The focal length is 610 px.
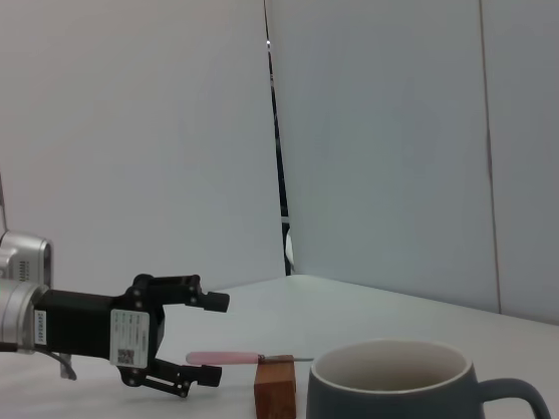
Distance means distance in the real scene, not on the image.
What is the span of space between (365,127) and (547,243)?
0.958 ft

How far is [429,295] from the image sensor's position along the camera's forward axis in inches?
30.42

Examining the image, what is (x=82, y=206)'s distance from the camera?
2.786 ft

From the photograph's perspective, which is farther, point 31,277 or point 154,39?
point 154,39

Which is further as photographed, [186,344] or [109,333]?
[186,344]

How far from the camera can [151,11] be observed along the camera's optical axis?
879 mm

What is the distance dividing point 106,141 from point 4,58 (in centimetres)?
16.2

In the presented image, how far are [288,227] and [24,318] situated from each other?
593 mm

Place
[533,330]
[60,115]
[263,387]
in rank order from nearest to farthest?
[263,387], [533,330], [60,115]

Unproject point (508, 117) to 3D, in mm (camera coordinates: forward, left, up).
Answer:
(639, -240, 97)

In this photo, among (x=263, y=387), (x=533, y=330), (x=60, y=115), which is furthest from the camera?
(x=60, y=115)

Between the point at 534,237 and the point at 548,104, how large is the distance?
0.137 m

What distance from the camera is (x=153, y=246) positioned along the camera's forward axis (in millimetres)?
897

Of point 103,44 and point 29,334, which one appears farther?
point 103,44

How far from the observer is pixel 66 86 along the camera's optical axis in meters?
0.832

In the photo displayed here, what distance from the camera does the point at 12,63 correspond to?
800mm

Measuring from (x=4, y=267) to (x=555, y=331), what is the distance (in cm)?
51.6

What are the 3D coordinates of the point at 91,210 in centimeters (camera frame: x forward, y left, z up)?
(85.5, 26.1, -0.1)

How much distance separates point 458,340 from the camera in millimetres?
604

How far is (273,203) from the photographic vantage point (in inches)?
38.86

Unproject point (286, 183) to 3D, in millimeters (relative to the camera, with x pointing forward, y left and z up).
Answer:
(999, -12, 42)

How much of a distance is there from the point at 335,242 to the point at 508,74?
14.73 inches

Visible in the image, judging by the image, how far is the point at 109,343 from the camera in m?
0.469
